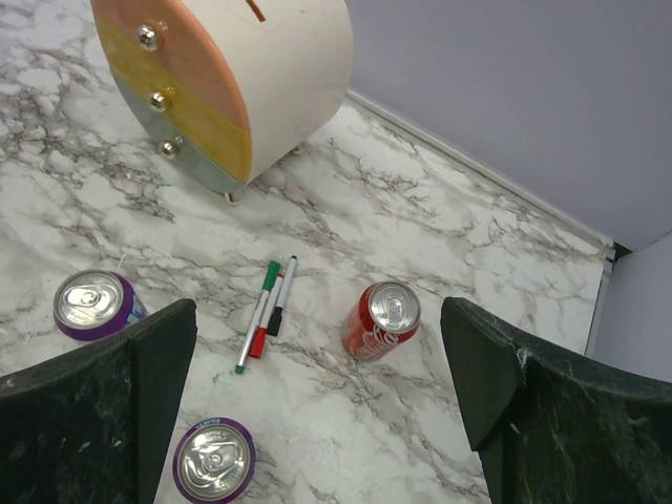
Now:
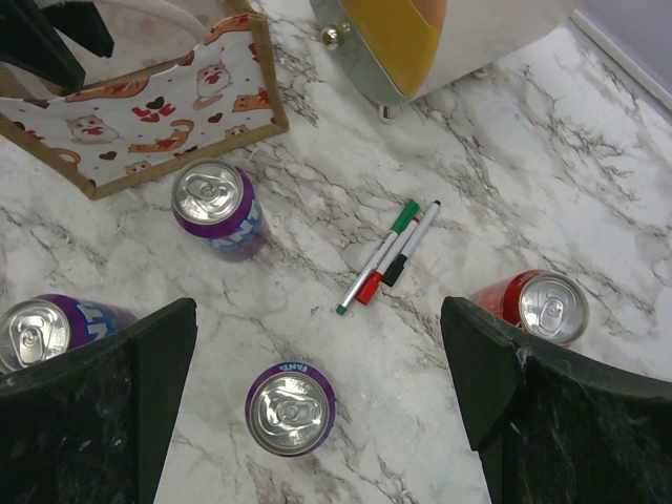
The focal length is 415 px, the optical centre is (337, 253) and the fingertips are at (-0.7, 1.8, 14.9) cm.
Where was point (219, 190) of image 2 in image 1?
[100, 294]
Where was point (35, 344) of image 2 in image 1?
out of view
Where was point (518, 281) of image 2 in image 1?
[365, 296]
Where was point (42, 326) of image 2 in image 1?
out of view
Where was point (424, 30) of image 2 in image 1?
[239, 133]
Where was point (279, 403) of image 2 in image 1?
[203, 456]
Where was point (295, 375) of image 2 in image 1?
[211, 428]
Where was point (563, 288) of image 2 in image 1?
[396, 289]
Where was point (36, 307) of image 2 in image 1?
out of view
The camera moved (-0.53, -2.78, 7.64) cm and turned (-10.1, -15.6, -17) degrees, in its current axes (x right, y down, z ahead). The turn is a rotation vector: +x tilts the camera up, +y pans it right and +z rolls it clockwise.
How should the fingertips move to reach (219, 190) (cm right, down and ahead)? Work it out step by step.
Match in image 1: (100, 294)
Lens distortion: small, but the shift is too small to rely on once the turn is undone
Estimated depth ≈ 31.4 cm
Right of the camera = (x - centre x) * depth / focal length = (219 - 337) * 31.4 / 415 = -8.9 cm
Down from the camera = (y - centre y) * depth / focal length = (190 - 253) * 31.4 / 415 = -4.8 cm
From the fingertips = (right, down, depth) - fingertips = (-8.9, -4.8, 31.4) - (-0.7, 1.8, 14.9) = (-8.2, -6.6, 16.5) cm
Between the fingers? no
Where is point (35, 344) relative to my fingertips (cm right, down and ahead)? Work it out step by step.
Match in image 1: out of view, so can't triangulate
Estimated depth ≈ 28.5 cm
Right of the camera ≈ -21.1 cm
Down from the camera ≈ 6.3 cm
From the fingertips = (right, down, depth) - fingertips = (-21.1, 6.3, 28.5) - (-0.7, 1.8, 14.9) = (-20.4, 4.5, 13.6) cm
Between the fingers? no
